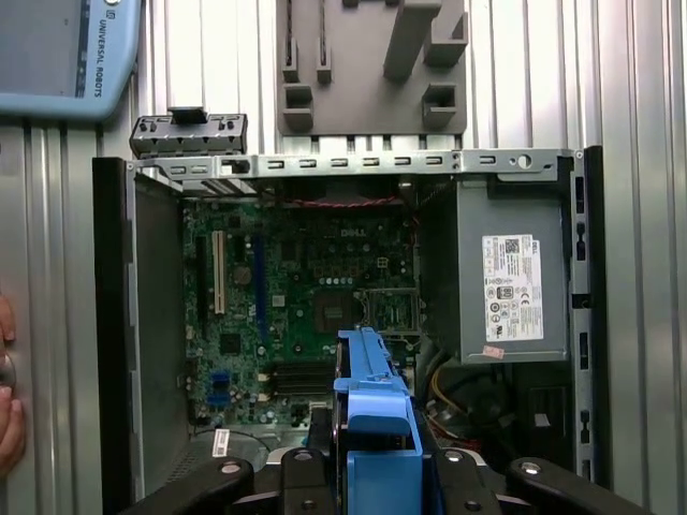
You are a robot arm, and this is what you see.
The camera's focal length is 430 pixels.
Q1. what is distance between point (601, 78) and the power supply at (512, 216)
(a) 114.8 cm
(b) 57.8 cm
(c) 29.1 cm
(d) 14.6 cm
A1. c

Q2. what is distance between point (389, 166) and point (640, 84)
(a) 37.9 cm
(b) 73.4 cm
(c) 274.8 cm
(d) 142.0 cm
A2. a

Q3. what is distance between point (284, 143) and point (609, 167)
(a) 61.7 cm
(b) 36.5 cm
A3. b

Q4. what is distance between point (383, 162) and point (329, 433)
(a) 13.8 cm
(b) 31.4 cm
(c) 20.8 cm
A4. c

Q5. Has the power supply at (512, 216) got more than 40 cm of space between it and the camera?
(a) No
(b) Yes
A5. a

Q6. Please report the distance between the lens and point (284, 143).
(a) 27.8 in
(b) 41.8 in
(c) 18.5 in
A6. c

